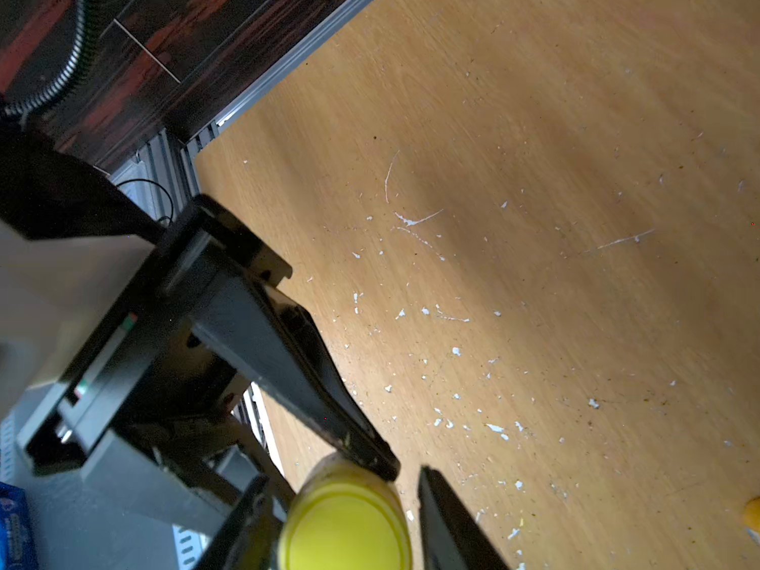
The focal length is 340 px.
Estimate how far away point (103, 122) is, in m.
0.580
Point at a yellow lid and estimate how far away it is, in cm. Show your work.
Location: (343, 549)
Endpoints: (279, 542), (409, 542)
Size in the image = 409 - 279 = 130 px
Actual size: about 3.1 cm
Distance from the camera = focal length * actual size / size in the image = 340 * 3.1 / 130 = 8.1 cm
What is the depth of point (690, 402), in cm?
26.2
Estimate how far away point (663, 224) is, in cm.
29.2
